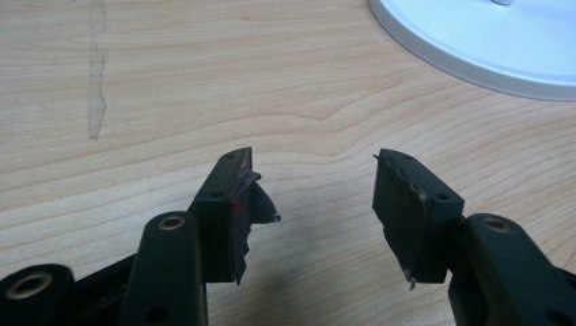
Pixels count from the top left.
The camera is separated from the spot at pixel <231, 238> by 7.7cm.
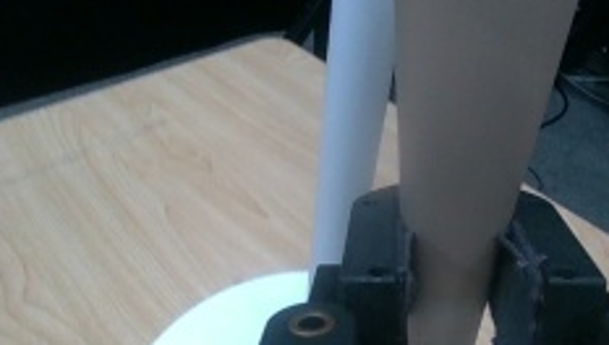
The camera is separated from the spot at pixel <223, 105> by 56.0cm.
